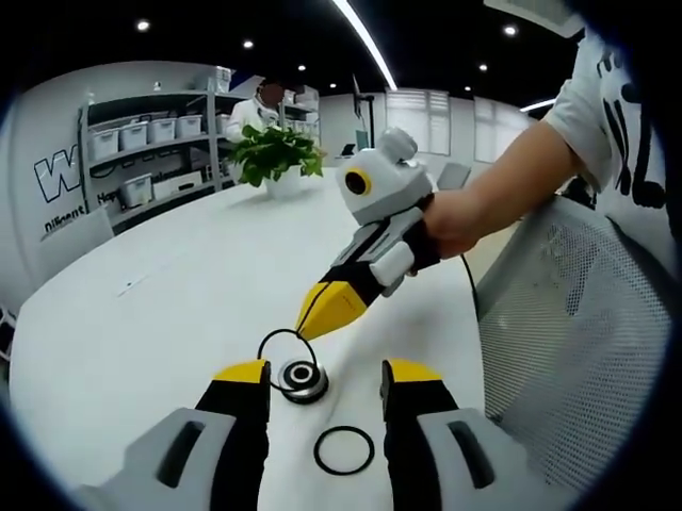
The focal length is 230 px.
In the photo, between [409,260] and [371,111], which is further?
[371,111]

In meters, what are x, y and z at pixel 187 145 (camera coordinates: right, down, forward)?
(-1.677, -1.301, 1.925)

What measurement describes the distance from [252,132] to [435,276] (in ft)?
2.551

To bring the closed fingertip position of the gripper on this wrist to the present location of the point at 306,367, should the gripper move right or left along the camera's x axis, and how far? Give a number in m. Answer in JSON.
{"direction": "left", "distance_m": 0.027}

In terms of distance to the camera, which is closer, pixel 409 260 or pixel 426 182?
pixel 409 260

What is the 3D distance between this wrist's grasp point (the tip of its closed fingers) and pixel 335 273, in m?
0.084

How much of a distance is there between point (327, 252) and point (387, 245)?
0.856ft

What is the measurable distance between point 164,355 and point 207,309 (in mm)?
94

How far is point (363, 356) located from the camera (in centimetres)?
21.1

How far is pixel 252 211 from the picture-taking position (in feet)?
2.302

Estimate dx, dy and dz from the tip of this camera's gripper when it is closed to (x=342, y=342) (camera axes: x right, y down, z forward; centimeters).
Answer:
(0.5, 3.0, 11.3)

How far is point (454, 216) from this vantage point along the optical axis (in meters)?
0.185

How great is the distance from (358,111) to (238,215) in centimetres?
171.2

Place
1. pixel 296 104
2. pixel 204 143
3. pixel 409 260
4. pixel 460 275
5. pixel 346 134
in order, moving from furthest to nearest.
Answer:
pixel 346 134 > pixel 296 104 > pixel 204 143 > pixel 460 275 > pixel 409 260

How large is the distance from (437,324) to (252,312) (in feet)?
0.757

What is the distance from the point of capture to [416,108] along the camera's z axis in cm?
424.6

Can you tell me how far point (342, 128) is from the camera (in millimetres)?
4797

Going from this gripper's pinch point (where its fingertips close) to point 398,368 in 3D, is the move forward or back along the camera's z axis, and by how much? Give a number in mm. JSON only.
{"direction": "back", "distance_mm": 23}

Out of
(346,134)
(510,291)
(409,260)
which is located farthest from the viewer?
(346,134)

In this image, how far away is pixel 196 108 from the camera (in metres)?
1.920

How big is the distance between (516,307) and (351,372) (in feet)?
0.705

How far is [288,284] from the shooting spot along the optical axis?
326 millimetres

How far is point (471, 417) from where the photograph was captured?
0.049 m

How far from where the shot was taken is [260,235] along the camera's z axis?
0.501 m

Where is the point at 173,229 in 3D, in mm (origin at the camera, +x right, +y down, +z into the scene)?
(-530, -99, 602)

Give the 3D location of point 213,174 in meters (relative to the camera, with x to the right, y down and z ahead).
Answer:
(-1.362, -0.965, 2.163)
